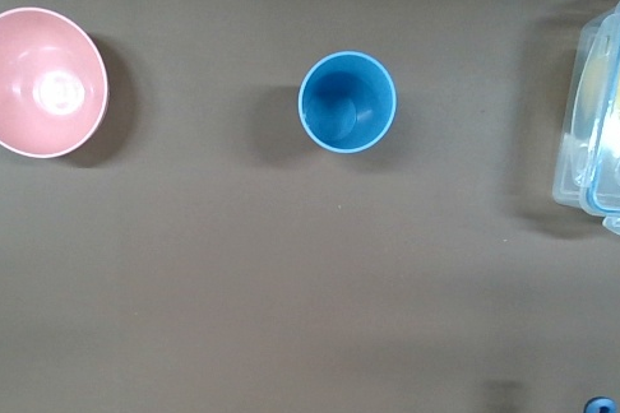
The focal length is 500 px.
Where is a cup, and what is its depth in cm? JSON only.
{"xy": [346, 92], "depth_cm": 49.8}
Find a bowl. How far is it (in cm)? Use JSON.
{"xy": [35, 68], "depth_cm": 49.6}
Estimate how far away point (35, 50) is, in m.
0.49
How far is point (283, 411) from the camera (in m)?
0.58
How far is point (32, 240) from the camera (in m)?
0.55
